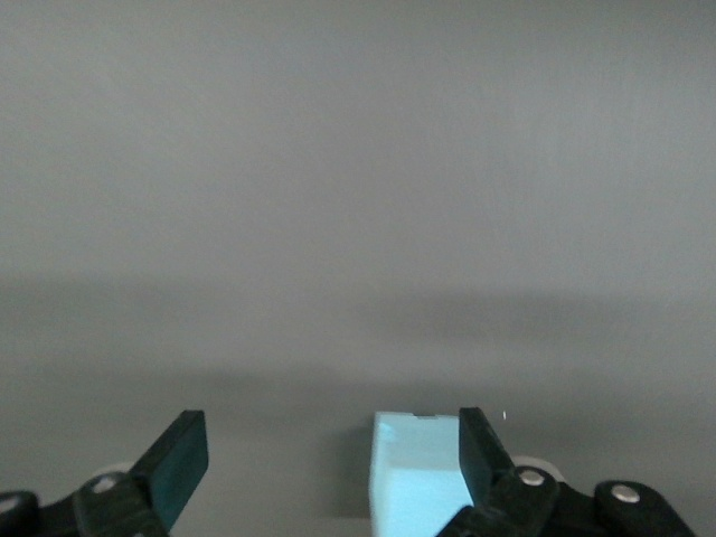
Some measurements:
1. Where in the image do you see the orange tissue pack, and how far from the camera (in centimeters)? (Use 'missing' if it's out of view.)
missing
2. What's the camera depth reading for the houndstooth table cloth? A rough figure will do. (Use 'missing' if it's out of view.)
missing
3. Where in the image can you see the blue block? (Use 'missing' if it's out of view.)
(417, 465)
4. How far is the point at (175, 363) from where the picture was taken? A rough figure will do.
approximately 26 centimetres
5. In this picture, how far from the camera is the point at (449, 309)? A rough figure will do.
approximately 27 centimetres
